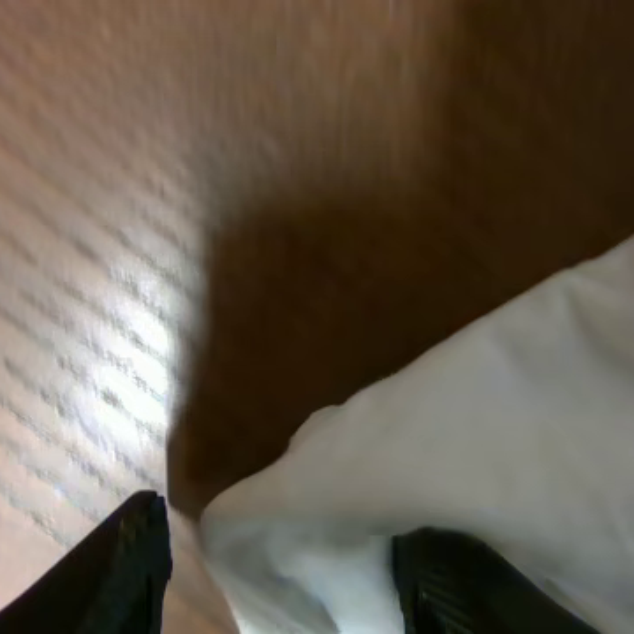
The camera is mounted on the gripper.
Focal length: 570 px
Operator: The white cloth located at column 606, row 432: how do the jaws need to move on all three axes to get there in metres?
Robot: 0.052 to the right, 0.017 up, 0.001 forward
